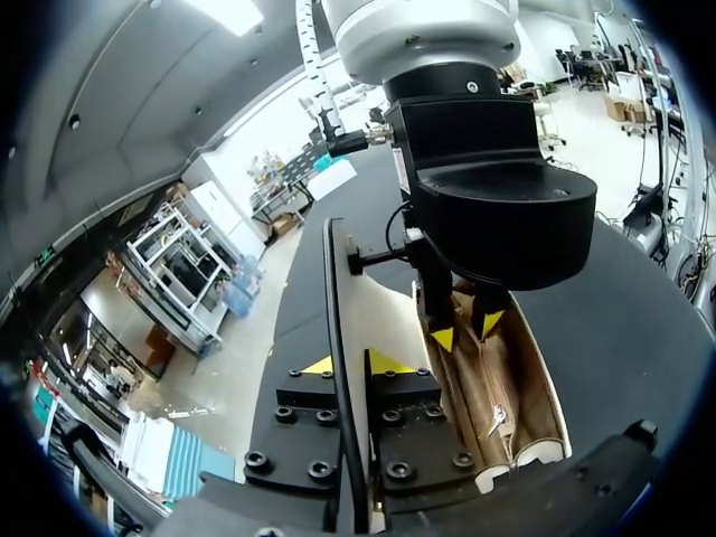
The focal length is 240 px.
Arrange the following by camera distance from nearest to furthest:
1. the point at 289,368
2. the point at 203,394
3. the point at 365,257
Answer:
the point at 365,257 → the point at 289,368 → the point at 203,394

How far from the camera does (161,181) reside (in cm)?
365.4

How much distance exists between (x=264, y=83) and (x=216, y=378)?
5.51 metres

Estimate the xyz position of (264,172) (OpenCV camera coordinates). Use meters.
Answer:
(-2.226, -2.225, 5.047)

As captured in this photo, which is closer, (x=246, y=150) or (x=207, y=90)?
(x=207, y=90)

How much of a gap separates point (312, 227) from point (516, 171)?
1.00 metres

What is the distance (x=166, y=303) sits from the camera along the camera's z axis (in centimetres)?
237.6

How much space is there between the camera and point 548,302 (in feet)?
0.73

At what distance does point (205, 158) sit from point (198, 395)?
4837 mm

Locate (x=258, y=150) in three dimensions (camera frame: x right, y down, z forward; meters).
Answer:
(-2.324, -2.718, 4.758)

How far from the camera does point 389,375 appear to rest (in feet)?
0.28

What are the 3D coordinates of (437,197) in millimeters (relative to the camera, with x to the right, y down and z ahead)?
(26, -22, 72)

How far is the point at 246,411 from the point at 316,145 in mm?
4931

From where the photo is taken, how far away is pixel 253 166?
4.93 m

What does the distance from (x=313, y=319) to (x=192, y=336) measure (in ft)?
11.08

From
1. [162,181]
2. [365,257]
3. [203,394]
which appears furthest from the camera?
[162,181]

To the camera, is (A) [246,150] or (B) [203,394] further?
(A) [246,150]

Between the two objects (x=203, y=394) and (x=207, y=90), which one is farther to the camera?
(x=207, y=90)

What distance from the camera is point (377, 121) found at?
15.127 feet

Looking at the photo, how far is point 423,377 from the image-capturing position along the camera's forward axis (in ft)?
0.27

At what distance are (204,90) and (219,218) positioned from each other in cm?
299.2

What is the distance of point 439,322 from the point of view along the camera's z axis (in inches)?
6.63

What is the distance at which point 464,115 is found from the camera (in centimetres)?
7.5
